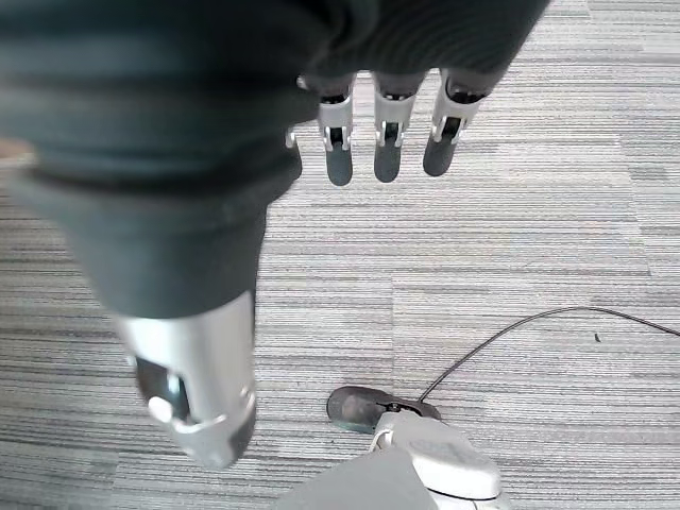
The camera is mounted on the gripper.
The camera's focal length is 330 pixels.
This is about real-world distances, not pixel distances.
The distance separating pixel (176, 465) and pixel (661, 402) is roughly 0.74 meters.
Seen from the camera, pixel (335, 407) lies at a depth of 0.51 meters.
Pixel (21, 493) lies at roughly 0.53 meters from the camera.
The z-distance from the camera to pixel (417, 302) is 0.56 meters.
